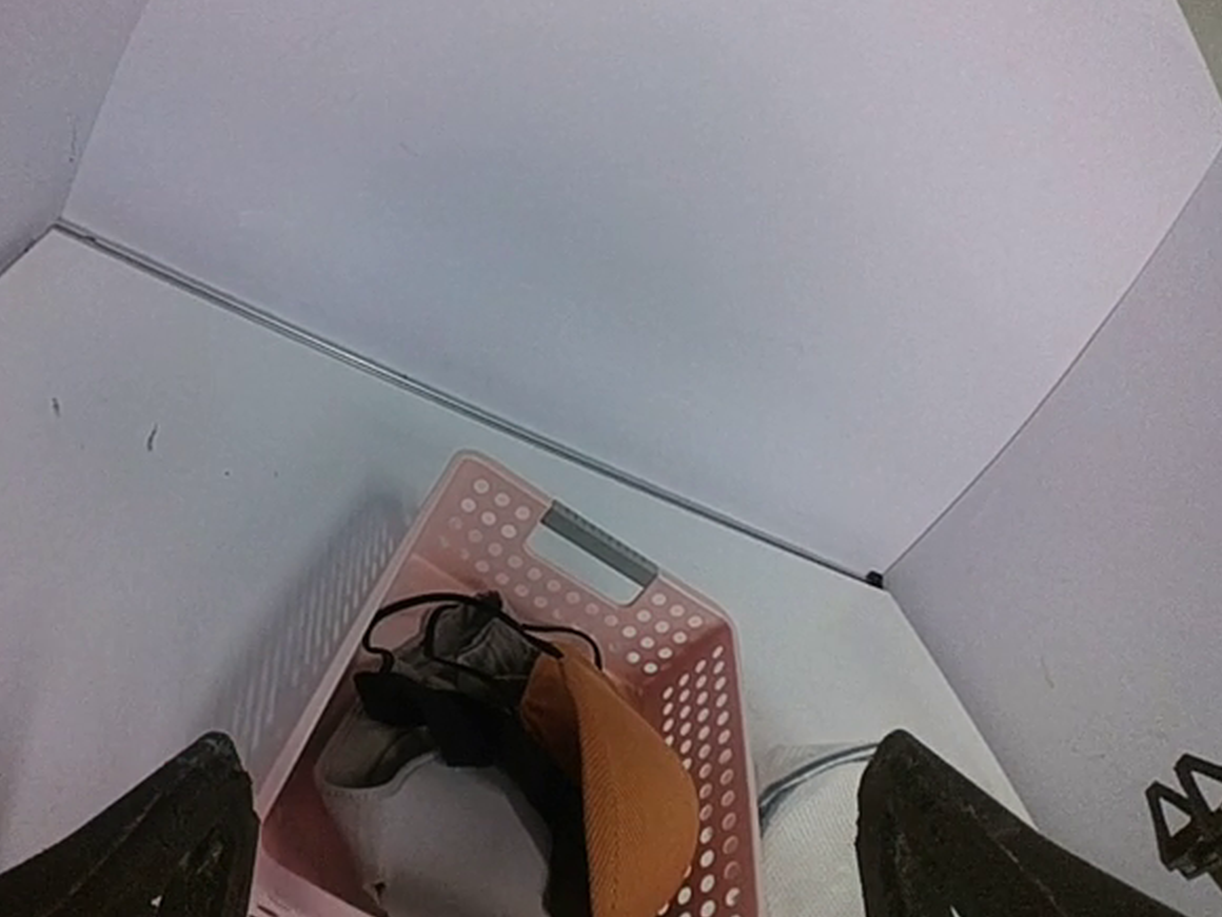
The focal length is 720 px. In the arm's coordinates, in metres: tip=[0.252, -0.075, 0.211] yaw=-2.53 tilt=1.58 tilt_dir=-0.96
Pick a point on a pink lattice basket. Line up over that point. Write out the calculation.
Pink lattice basket: at (668, 644)
Where the gripper would land: below the picture
Error right in the picture ~ 0.190 m
Error up in the picture ~ 0.283 m
Picture right, in the arm's axes = (cos(yaw), sin(yaw)) = (cos(-2.53), sin(-2.53)) = (-0.819, -0.574)
Picture up, in the arm's axes = (-sin(yaw), cos(yaw)) = (0.574, -0.819)
Move = error right * picture right + error up * picture up = 0.190 * (-0.819, -0.574) + 0.283 * (0.574, -0.819) = (0.007, -0.341) m
New position = tip + move = (0.252, -0.075) + (0.007, -0.341) = (0.259, -0.416) m
Distance to move = sqrt(0.007**2 + (-0.341)**2) = 0.341 m
Lined up to begin with (within 0.02 m)? 0.341 >= 0.02, so no
